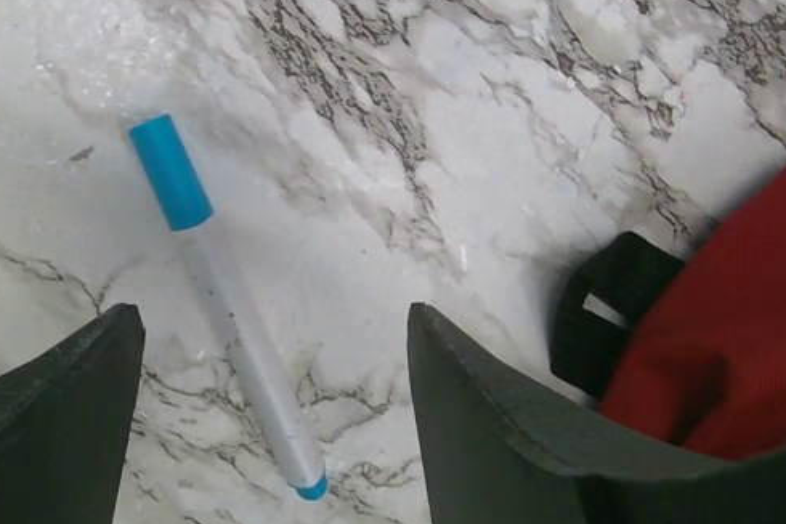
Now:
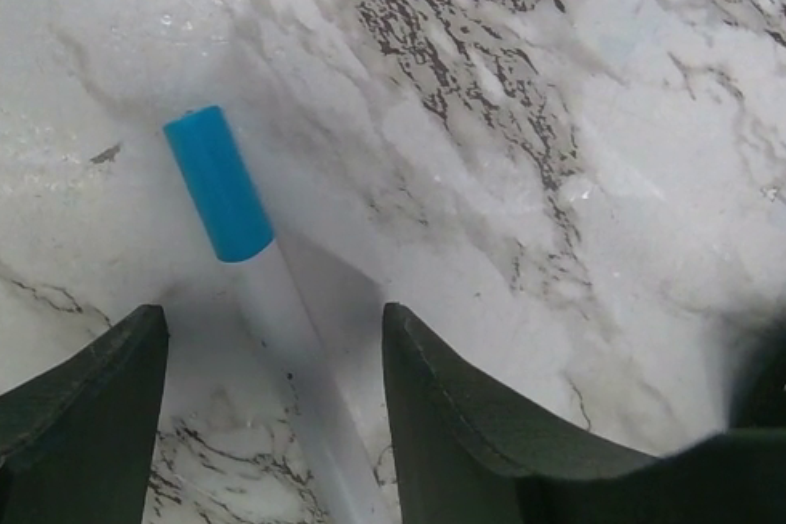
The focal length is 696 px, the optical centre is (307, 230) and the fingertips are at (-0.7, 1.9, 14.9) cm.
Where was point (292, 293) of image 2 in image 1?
[229, 254]
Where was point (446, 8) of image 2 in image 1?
[329, 44]
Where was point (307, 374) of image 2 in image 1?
[244, 316]
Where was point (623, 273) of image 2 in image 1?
[464, 230]
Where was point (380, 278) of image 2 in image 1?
[293, 241]
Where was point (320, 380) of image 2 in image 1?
[254, 322]
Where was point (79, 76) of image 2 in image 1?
[61, 94]
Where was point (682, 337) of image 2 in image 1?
[509, 276]
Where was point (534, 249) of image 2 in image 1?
[401, 215]
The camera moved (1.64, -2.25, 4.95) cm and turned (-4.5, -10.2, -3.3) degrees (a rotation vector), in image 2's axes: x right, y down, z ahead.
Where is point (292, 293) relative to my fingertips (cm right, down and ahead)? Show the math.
Same point in image 1: (229, 254)
Lens distortion: small
Without the rotation = (229, 254) rotated by (4.5, 10.2, 3.3) degrees = (354, 198)
Shift in y = 198 − 293 = -95 px
Pixels from centre = 198 − 230 = -32 px
Depth = (focal length × move down − pixels from centre × move ahead) ÷ shift = (696 × (-2.25) − (-32) × 4.95) ÷ (-95) = (-1566 − (-158.4)) ÷ (-95) = -1407.6 ÷ (-95) = 14.8 cm
Right of the camera = (x − centre x) × depth ÷ focal length = (292 − 307) × 14.8 ÷ 696 = -0.3 cm
Down from the camera = (y − centre y) × depth ÷ focal length = (293 − 230) × 14.8 ÷ 696 = 1.3 cm
From the fingertips = (right, down, depth) − fingertips = (-0.3, 1.3, 14.8) − (-0.7, 1.9, 14.9) = (0.4, -0.6, -0.1) cm
Would closing now pinch that exact spot? yes
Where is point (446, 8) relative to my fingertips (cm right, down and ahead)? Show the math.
Same point in image 1: (329, 44)
Lens distortion: small
Without the rotation = (329, 44) rotated by (4.5, 10.2, 3.3) degrees = (470, -16)
Shift in x = 470 − 446 = 24 px
Pixels from centre = 470 − 307 = 163 px
Depth = (focal length × move right − pixels from centre × move ahead) ÷ shift = (696 × 1.64 − 163 × 4.95) ÷ 24 = (1141.44 − 806.85) ÷ 24 = 334.59 ÷ 24 = 13.9 cm
Right of the camera = (x − centre x) × depth ÷ focal length = (446 − 307) × 13.9 ÷ 696 = 2.8 cm
Down from the camera = (y − centre y) × depth ÷ focal length = (8 − 230) × 13.9 ÷ 696 = -4.4 cm
From the fingertips = (right, down, depth) − fingertips = (2.8, -4.4, 13.9) − (-0.7, 1.9, 14.9) = (3.5, -6.3, -1.0) cm
Would closing now pinch that exact spot? no
